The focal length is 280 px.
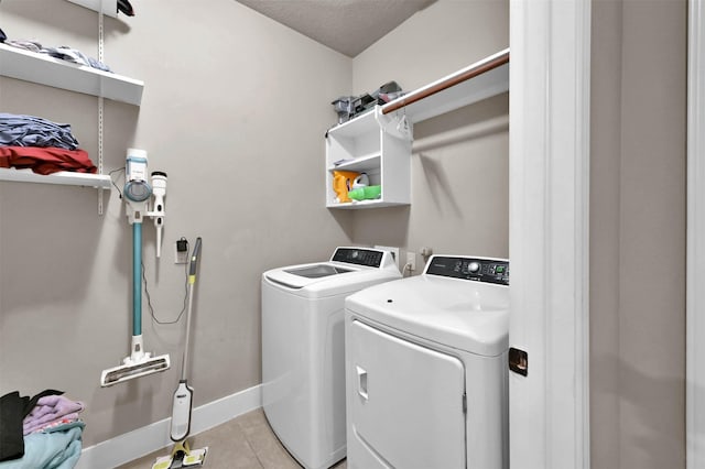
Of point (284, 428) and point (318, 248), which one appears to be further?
point (318, 248)

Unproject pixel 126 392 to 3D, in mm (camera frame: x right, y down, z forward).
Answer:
(-1238, 865, 1550)

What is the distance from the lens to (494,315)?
931mm

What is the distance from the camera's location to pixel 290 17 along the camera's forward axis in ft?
6.62

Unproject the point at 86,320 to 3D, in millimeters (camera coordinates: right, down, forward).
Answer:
(-1354, 440, 1442)

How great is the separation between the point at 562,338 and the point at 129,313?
1.93 m

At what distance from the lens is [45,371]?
135cm

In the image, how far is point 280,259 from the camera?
6.84ft

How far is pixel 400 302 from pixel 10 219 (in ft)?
5.83

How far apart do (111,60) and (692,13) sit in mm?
2172

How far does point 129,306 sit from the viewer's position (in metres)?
1.55

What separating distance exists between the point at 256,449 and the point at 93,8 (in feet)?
8.17

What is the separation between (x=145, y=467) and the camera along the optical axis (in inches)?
58.8

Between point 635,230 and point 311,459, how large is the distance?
1.58m

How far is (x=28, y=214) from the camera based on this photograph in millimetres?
1317

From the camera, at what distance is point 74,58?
3.91 feet

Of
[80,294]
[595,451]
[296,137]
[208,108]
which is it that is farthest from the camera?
[296,137]

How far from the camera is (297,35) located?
217cm

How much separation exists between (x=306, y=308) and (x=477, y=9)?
6.30 feet

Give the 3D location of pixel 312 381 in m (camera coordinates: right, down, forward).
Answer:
(-0.19, 0.71, 1.37)

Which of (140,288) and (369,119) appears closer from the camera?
(140,288)

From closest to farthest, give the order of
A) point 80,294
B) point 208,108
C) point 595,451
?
point 595,451 → point 80,294 → point 208,108

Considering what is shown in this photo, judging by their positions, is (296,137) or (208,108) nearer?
(208,108)
